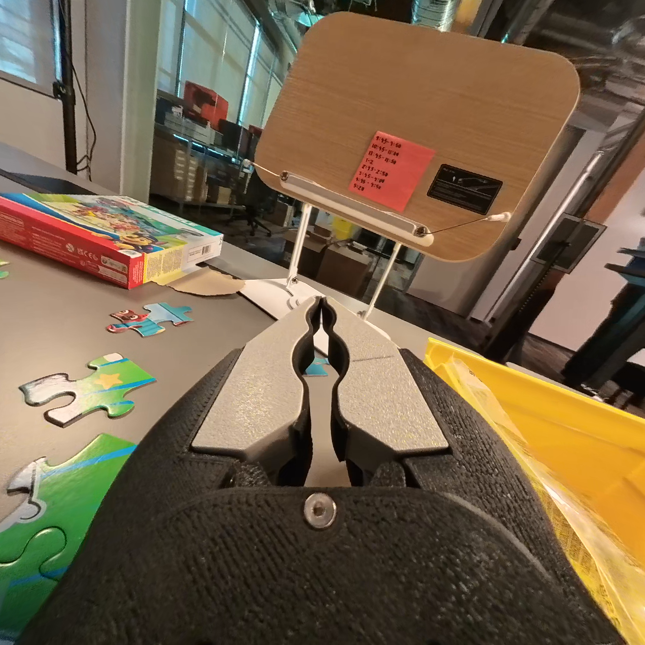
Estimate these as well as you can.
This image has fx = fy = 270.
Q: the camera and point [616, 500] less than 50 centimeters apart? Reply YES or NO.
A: YES.
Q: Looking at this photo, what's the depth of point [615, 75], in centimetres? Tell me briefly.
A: Roughly 249 centimeters from the viewpoint.
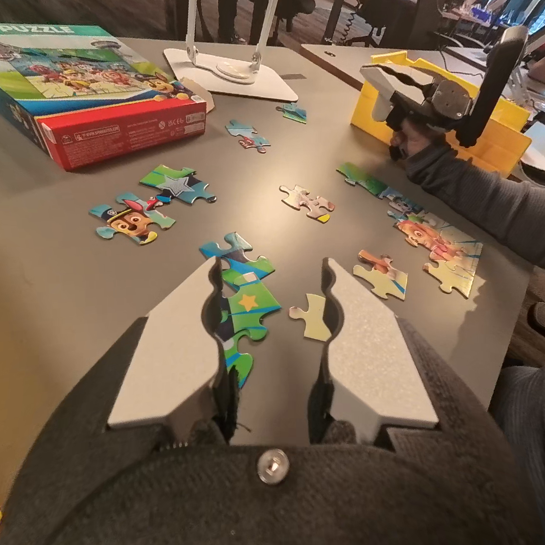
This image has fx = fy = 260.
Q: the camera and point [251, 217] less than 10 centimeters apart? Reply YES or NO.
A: NO.
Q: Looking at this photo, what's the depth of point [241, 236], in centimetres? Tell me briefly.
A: Roughly 27 centimeters from the viewpoint.
